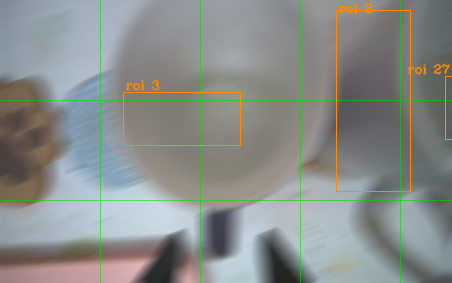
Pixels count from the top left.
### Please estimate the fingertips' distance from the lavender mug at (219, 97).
Around 0.100 m, I'd say.

